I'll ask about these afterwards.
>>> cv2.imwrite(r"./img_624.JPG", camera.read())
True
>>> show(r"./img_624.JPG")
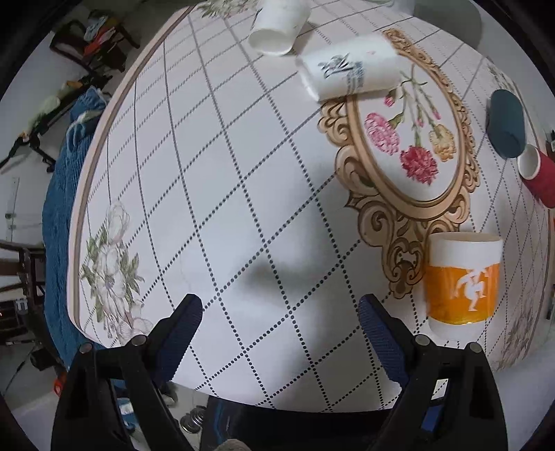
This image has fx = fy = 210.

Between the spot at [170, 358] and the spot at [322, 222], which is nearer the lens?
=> the spot at [170, 358]
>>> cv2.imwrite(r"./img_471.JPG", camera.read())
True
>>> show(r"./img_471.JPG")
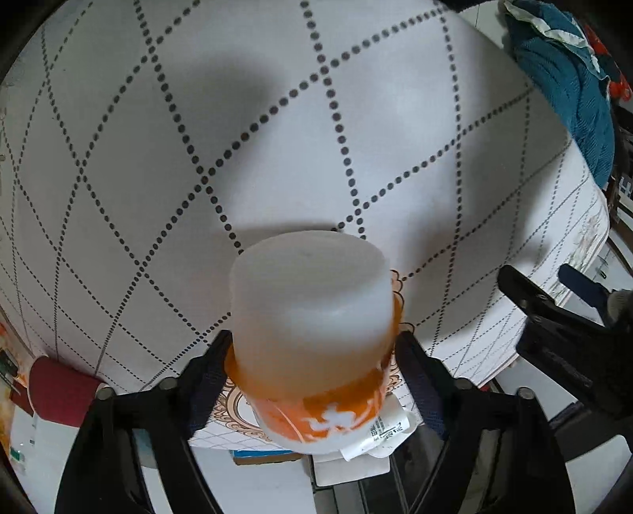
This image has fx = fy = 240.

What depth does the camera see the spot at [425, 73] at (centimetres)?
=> 9.3 centimetres
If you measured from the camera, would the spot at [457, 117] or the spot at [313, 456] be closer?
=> the spot at [457, 117]
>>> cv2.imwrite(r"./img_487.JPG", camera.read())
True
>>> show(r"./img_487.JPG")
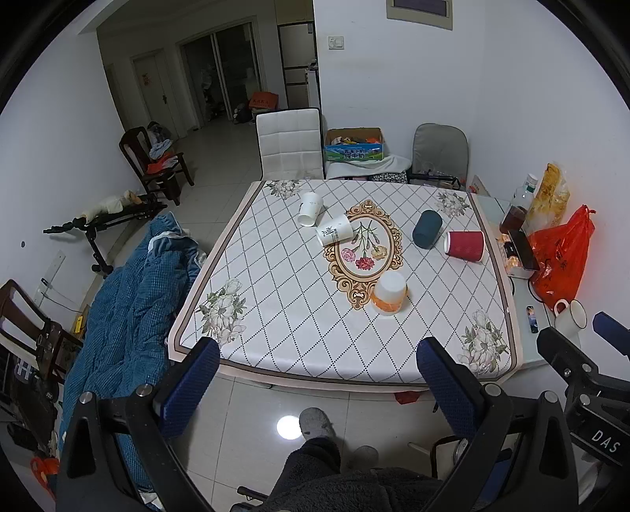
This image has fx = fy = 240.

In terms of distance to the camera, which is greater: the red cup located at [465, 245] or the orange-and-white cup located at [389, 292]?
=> the red cup
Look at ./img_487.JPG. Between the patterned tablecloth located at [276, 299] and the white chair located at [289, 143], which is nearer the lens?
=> the patterned tablecloth
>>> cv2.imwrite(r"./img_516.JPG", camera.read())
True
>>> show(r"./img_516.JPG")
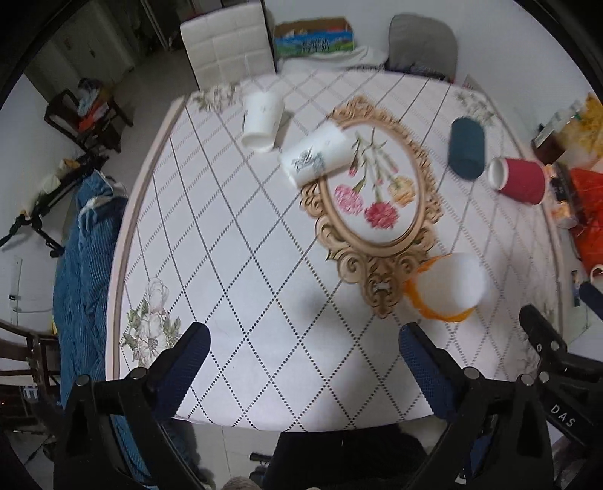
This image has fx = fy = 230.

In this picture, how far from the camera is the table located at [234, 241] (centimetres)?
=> 31.1 centimetres
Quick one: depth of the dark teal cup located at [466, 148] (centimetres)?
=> 26.8 centimetres
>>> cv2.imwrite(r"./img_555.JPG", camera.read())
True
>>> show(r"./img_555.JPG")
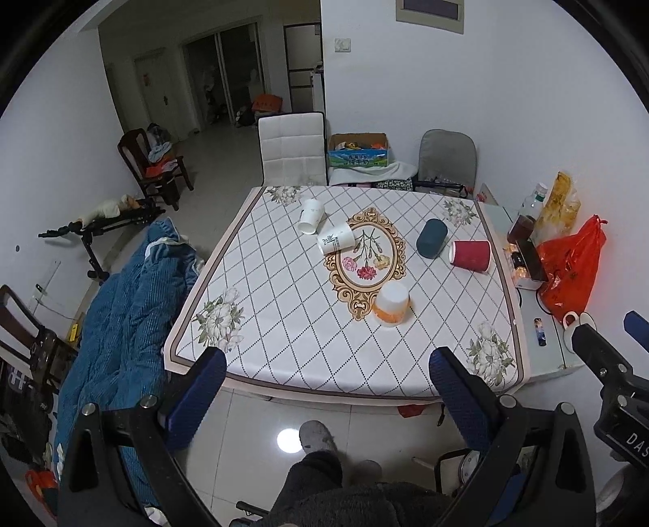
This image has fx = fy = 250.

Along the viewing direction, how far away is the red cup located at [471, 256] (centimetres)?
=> 57.2 centimetres
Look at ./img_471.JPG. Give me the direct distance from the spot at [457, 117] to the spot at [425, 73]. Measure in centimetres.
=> 3.5 centimetres
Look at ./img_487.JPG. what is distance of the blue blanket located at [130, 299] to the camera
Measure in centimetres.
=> 94.5 centimetres
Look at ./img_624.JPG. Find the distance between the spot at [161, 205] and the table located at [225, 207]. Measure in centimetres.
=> 7.4 centimetres
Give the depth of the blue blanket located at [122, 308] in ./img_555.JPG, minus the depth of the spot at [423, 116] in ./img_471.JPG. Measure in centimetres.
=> 79.5 centimetres
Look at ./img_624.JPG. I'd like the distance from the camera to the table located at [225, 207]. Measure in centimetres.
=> 19.0 centimetres
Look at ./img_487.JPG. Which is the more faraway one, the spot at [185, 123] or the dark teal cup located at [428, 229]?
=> the spot at [185, 123]
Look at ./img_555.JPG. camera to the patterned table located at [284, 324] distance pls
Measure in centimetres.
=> 54.1 centimetres
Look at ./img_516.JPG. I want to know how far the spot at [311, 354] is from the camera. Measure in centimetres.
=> 26.3 centimetres
